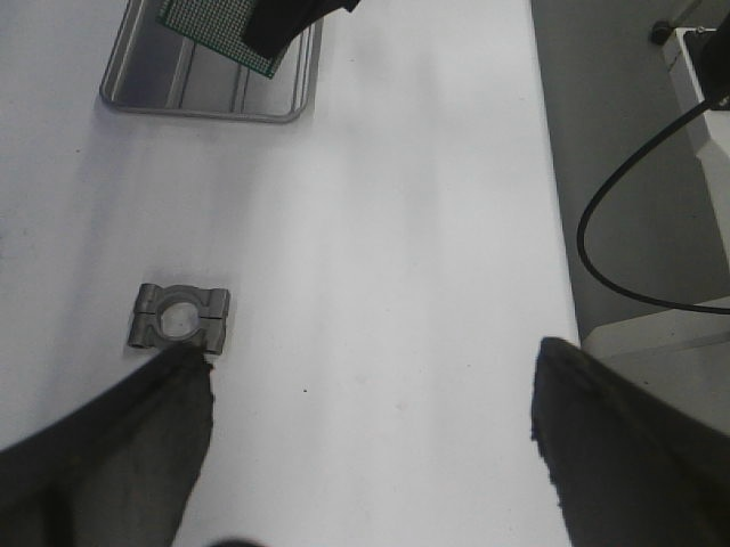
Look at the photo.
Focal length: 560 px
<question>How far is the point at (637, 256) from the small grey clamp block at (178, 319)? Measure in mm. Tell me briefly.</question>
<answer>Just about 1160 millimetres.</answer>
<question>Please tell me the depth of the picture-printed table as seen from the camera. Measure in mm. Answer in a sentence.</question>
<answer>I don't see the picture-printed table anywhere in the frame.</answer>
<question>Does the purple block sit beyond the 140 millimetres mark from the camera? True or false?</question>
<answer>I can't see the purple block here.</answer>
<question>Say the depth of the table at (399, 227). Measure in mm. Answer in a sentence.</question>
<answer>Its depth is about 376 millimetres.</answer>
